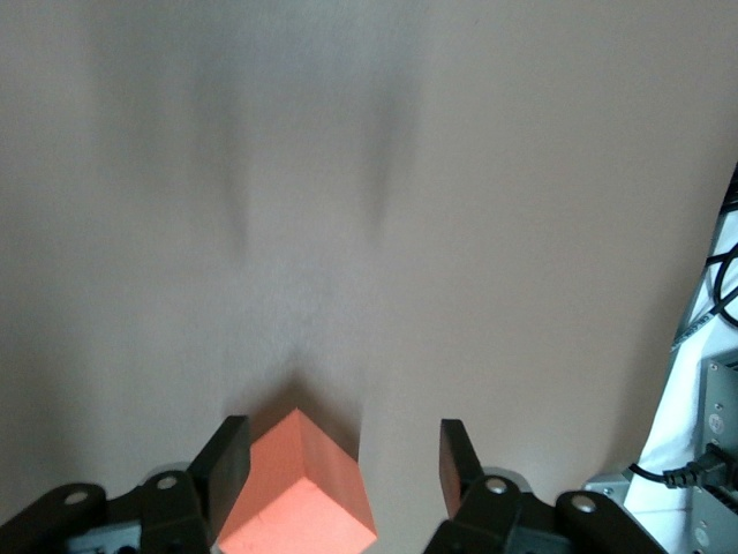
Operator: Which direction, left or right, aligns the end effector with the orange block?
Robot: Left.
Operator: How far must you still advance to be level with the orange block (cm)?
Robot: About 5.6cm.
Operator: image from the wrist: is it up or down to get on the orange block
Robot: Down.
